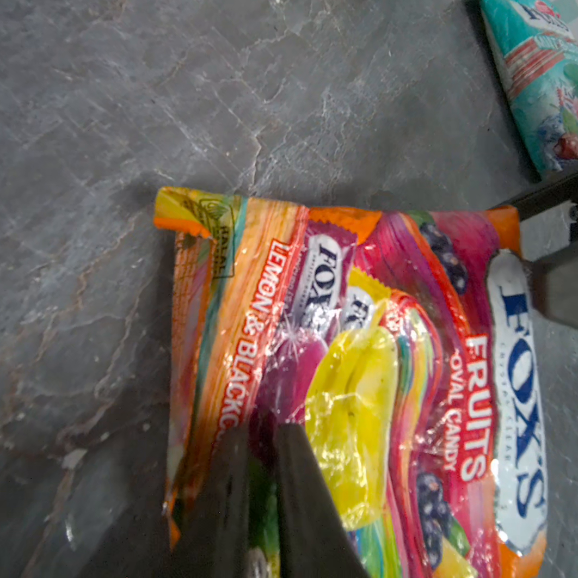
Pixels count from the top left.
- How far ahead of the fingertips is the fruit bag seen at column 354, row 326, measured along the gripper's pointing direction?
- 1.7 centimetres
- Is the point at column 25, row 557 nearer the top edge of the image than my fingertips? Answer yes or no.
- No
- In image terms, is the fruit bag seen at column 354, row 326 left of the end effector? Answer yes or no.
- No
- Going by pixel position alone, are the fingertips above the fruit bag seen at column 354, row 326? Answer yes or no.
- No
